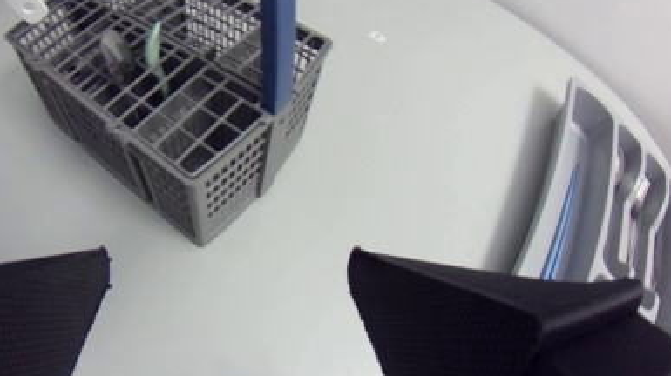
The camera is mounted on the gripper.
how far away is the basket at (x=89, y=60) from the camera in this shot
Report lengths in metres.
0.217 m

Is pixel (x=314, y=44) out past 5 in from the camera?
yep

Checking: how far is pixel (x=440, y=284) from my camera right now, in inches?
3.0 in

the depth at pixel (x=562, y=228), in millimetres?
389 mm

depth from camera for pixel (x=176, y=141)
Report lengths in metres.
0.221 m

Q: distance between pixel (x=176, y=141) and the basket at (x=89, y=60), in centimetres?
8.9 cm

